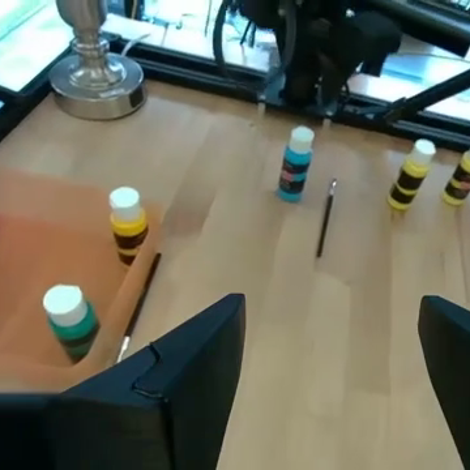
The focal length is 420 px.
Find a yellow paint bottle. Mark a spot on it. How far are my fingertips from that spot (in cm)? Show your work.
Where the fingertips would meet: at (331, 313), depth ≈ 11.0 cm
Yellow paint bottle: at (414, 170), depth ≈ 53.5 cm
Forward = object depth - fingertip depth = 53.5 - 11.0 = 42.5 cm
Right of the fingertips ≈ 14.5 cm
Down from the fingertips ≈ -10.6 cm
Distance = √(forward² + right² + down²) = √(42.5² + 14.5² + (-10.6)²) = 46.1 cm
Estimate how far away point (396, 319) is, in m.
0.474
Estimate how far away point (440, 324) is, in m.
0.093
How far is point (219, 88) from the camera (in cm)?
68.3
